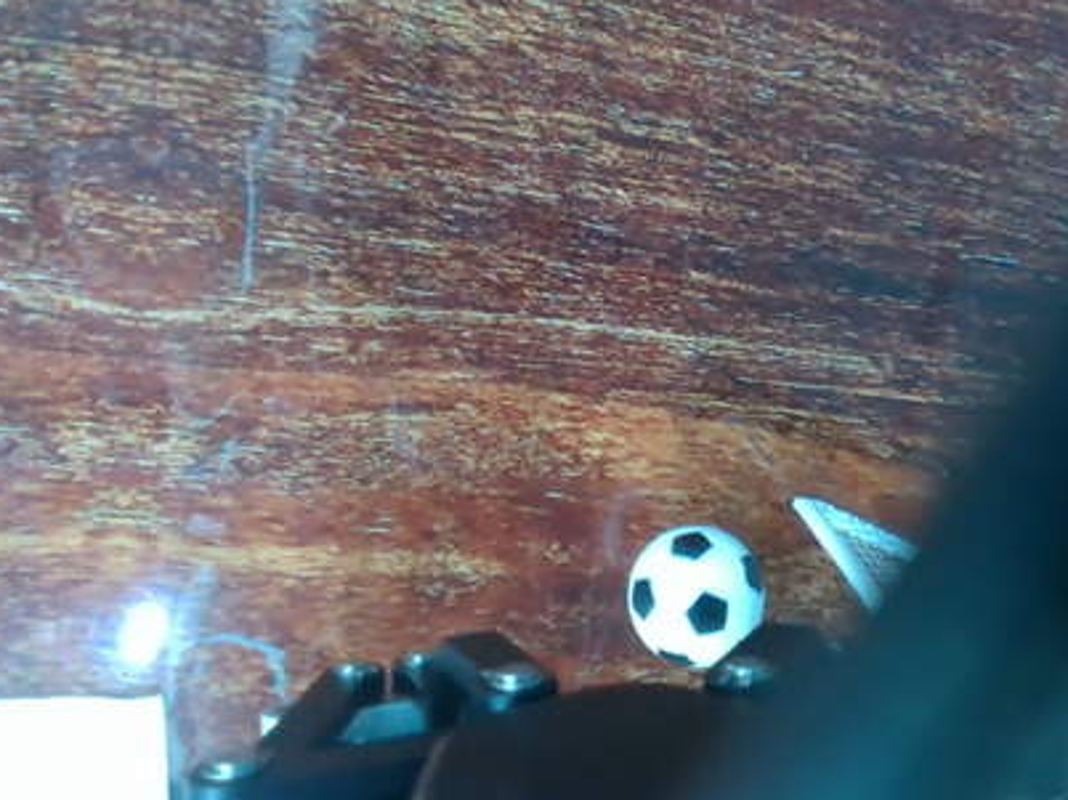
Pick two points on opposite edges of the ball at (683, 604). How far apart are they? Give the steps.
Real size ≈ 3.5 cm
Opposite edges: (644, 644), (743, 544)
Apparent size = √((743 - 644)² + (644 - 544)²) = 141 px
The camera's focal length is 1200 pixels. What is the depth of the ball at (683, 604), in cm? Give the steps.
Depth = focal length × real size / apparent size = 1200 × 3.5 / 141 = 29.8 cm
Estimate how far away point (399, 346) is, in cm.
29.7
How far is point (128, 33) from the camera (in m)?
0.264
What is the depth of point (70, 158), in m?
0.269
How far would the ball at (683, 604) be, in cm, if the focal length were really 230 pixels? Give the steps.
Depth = focal length × real size / apparent size = 230 × 3.5 / 141 = 5.7 cm
